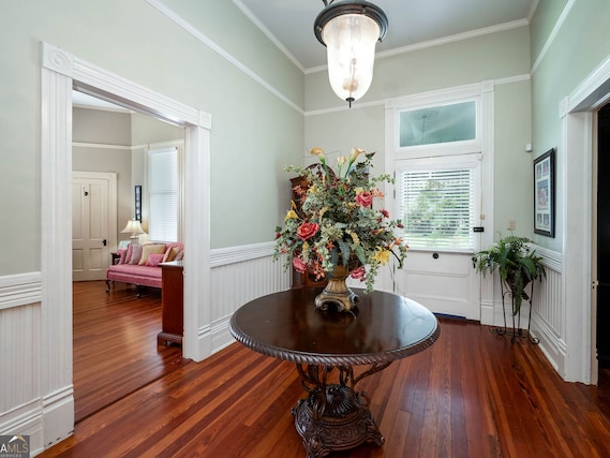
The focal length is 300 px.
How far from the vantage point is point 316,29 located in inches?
78.7

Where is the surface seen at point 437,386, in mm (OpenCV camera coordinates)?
(1057, 1251, 2406)

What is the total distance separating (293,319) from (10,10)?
2238 millimetres

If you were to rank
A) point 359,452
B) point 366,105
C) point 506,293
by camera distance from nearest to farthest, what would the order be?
point 359,452
point 506,293
point 366,105

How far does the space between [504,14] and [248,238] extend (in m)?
3.95

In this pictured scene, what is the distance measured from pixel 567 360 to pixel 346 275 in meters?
2.20

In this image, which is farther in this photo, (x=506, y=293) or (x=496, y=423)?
(x=506, y=293)

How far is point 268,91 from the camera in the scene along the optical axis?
3880mm

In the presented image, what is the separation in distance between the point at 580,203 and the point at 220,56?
350 cm

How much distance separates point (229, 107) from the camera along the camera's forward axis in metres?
3.22

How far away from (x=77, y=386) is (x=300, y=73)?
183 inches

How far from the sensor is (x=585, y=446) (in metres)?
1.76

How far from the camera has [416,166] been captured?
163 inches

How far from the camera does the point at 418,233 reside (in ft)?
13.7

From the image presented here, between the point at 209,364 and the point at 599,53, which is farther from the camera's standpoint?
the point at 209,364

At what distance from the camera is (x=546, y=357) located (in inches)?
114

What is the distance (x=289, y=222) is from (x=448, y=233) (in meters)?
2.99

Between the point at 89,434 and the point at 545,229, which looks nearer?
the point at 89,434

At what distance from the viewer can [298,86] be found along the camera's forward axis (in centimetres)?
462

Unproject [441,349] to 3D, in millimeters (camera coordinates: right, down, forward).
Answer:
(1403, 1236, 3119)

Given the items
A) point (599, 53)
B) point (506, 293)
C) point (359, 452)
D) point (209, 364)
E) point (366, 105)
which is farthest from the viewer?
point (366, 105)

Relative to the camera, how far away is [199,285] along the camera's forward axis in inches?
113

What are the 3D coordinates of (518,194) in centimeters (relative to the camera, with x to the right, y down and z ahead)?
(257, -41, 365)
